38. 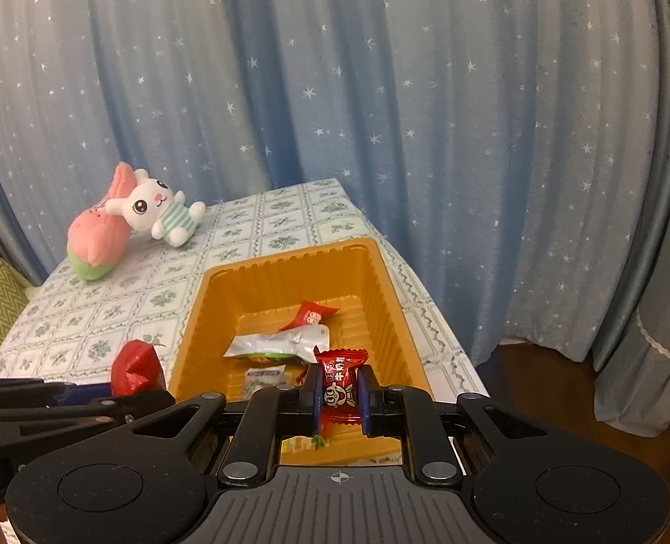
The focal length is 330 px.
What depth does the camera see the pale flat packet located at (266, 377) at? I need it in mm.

308mm

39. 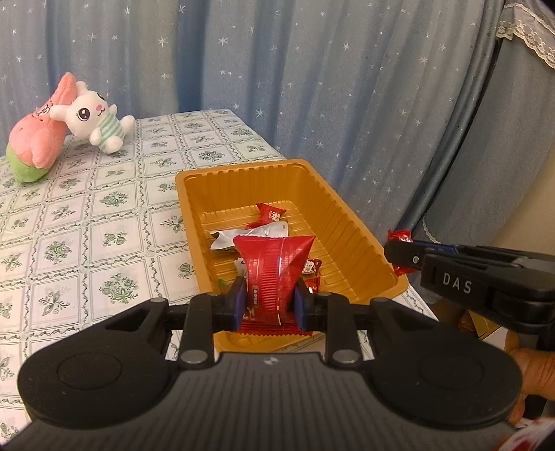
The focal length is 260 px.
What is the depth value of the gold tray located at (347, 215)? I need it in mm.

335mm

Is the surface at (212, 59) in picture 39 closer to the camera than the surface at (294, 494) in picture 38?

No

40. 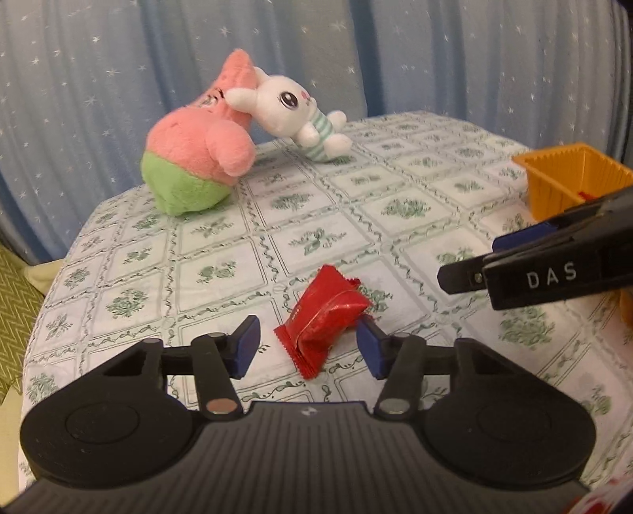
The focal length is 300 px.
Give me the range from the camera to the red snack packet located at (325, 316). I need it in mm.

175mm

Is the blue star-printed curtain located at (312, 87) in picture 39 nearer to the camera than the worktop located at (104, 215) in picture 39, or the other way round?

The worktop

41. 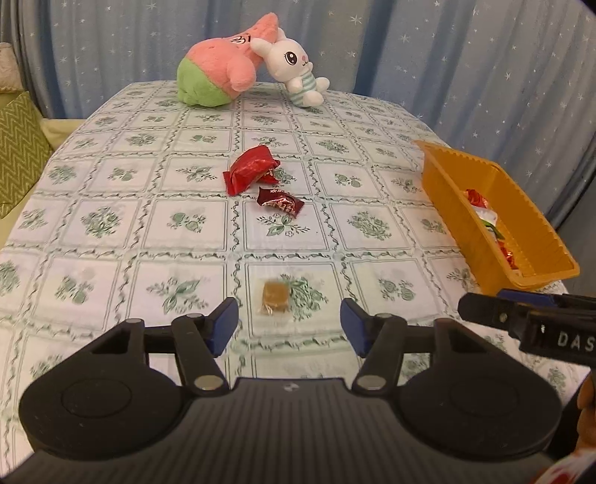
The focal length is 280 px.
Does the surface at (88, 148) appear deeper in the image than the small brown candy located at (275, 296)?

Yes

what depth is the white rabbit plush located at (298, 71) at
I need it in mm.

482mm

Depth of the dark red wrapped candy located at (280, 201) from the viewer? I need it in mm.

295mm

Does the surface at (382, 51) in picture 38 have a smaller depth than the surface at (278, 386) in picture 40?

No

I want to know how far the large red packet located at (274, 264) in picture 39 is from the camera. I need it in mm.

138mm

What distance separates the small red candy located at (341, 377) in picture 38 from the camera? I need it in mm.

132mm

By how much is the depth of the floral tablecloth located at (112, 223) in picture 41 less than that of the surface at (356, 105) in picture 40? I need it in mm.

352mm

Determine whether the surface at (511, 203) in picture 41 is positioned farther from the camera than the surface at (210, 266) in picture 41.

Yes

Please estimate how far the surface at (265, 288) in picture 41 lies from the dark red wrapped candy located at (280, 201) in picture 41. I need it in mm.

106mm

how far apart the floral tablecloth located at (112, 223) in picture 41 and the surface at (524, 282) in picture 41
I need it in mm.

423mm

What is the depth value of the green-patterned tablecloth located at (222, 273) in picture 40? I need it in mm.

267mm

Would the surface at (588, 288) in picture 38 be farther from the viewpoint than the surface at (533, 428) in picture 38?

Yes

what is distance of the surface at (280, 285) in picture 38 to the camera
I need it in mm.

418mm

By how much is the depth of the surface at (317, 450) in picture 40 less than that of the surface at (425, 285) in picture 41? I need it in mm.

216mm

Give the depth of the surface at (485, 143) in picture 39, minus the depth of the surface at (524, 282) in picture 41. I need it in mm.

520mm

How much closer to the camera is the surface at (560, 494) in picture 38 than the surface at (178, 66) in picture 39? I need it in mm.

578mm

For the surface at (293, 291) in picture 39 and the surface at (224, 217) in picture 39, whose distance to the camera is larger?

The surface at (224, 217) in picture 39

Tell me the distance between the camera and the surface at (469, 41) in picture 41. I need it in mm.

582mm

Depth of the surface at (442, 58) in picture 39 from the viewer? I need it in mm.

724mm

